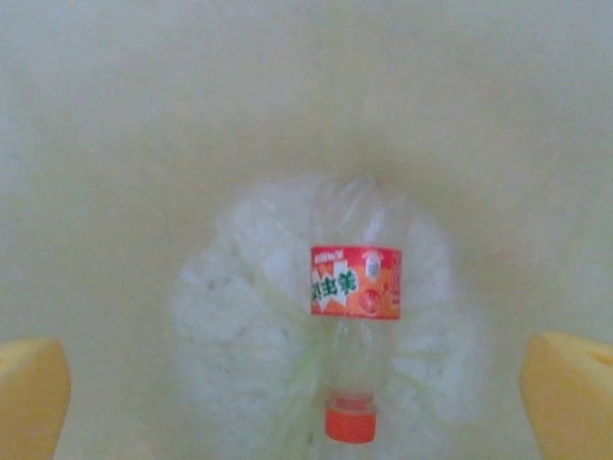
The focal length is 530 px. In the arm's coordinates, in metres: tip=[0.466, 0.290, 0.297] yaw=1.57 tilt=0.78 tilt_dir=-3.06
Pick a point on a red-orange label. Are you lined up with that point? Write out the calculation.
Red-orange label: at (354, 303)
Going straight down, the gripper lands at: (323, 343)
Offset right in the image ≈ 0.019 m
Offset up in the image ≈ 0.022 m
Image right, in the arm's axes = (cos(yaw), sin(yaw)) = (cos(1.57), sin(1.57)) = (0.001, 1.000)
Image up, in the arm's axes = (-sin(yaw), cos(yaw)) = (-1.000, 0.001)
Move = offset right × image right + offset up × image up = 0.019 × (0.001, 1.000) + 0.022 × (-1.000, 0.001) = (-0.022, 0.019) m
Target = tip + move = (0.466, 0.290) + (-0.022, 0.019) = (0.444, 0.309) m
Distance to move = √((-0.022)² + 0.019²) = 0.029 m
Lined up (within 0.02 m)? 0.029 ≥ 0.02, so no
